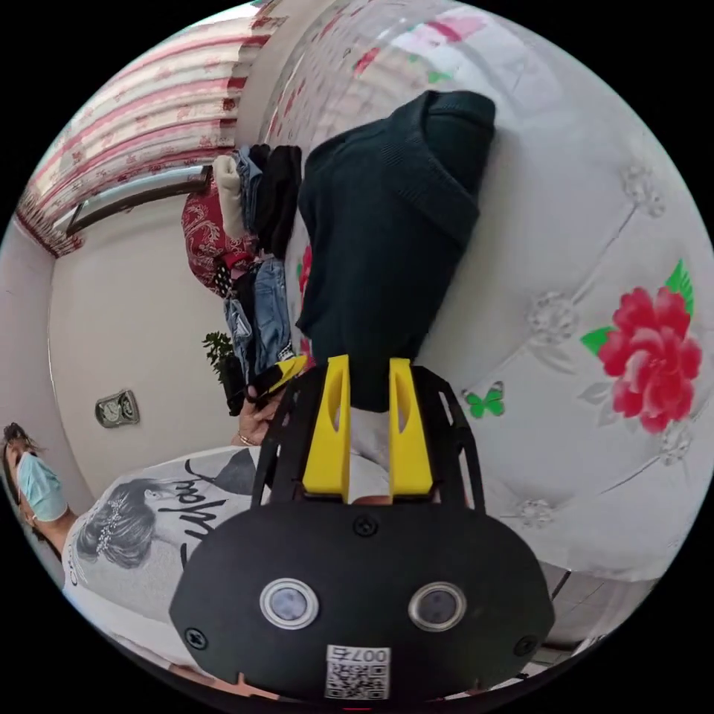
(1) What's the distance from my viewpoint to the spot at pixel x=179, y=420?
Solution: Approx. 140.8 centimeters
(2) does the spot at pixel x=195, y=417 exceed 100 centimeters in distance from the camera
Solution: Yes
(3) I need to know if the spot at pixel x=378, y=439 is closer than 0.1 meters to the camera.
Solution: No
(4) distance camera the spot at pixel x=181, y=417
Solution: Approx. 141.7 centimeters
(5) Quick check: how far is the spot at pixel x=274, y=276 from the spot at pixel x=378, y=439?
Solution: Approx. 64.0 centimeters
